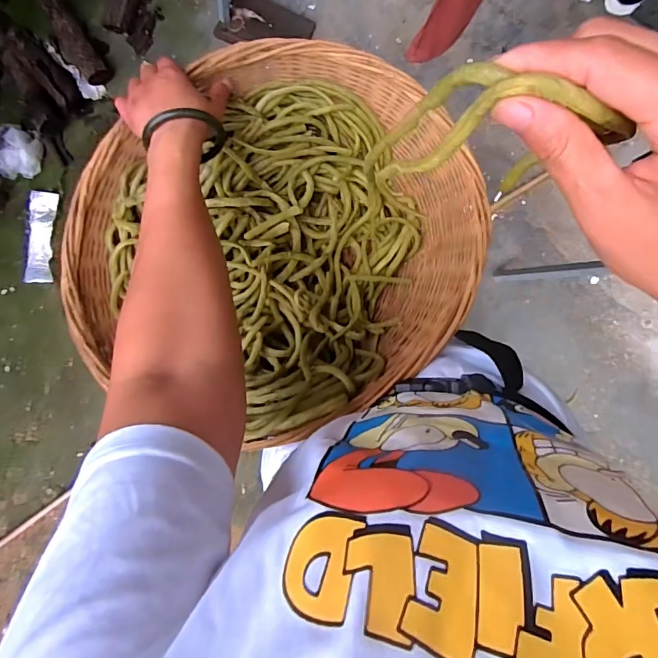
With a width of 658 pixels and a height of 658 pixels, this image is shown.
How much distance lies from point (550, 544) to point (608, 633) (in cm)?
3.0

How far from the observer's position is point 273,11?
4.473 ft

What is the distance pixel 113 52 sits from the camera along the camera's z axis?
1414mm

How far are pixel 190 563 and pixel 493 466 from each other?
149 millimetres

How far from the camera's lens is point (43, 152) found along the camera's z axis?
5.075 ft

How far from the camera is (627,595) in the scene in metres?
0.176

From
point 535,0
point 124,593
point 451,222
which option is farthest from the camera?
point 535,0

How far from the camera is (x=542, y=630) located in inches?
6.91

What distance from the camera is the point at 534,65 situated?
0.482ft

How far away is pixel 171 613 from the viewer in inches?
7.90

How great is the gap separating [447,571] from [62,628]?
0.146 meters

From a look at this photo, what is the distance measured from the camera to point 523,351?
1397 millimetres

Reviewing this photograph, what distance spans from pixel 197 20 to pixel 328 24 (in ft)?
1.468

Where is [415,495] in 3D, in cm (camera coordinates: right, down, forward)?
(3.8, 6.9, 20.4)

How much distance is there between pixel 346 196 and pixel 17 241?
1550 mm

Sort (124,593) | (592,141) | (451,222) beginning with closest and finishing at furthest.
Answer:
(592,141), (124,593), (451,222)

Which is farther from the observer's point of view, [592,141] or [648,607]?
[648,607]

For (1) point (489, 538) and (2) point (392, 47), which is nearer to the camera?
(1) point (489, 538)

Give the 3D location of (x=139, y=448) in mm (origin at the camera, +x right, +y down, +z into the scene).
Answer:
(-98, 59, 252)

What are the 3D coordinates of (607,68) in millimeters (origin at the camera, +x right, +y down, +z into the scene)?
(92, -86, 131)

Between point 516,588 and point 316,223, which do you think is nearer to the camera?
point 516,588

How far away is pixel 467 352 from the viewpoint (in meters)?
0.438

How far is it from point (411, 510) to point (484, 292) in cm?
125.3
